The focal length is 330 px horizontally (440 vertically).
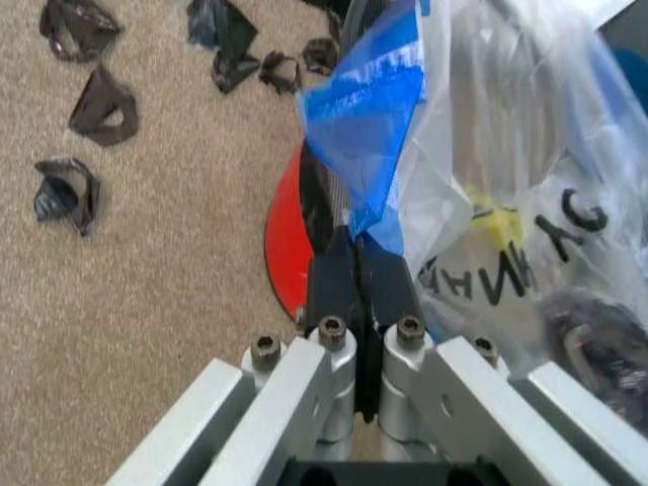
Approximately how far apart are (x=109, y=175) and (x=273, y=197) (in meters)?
0.179

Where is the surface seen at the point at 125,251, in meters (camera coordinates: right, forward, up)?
(-0.211, 0.347, -0.005)

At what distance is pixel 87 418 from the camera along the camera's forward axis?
0.307 meters

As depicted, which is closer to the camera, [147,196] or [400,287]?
[400,287]

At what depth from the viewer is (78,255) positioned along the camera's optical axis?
0.328m

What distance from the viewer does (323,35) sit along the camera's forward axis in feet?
1.678

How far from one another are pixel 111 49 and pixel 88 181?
124mm

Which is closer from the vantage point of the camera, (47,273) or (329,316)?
(329,316)

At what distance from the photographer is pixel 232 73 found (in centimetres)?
43.1

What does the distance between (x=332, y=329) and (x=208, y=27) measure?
0.432 m

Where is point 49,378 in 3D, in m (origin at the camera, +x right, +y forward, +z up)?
(-0.254, 0.301, -0.092)

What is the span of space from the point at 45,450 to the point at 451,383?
1.215ft

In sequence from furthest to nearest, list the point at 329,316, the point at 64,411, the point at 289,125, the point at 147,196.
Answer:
the point at 289,125, the point at 147,196, the point at 64,411, the point at 329,316

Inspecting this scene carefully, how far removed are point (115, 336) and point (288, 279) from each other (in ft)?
0.587

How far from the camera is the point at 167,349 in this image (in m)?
0.348

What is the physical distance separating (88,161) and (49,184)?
0.133 feet

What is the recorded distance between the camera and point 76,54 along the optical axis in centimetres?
35.7

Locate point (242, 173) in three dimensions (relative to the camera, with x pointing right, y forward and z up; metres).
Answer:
(-0.103, 0.420, 0.069)

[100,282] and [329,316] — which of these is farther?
[100,282]

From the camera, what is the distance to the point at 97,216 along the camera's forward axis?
0.341 meters

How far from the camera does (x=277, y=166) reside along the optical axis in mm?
444

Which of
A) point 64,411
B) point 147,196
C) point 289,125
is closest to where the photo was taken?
point 64,411

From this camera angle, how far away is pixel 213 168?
0.404 m
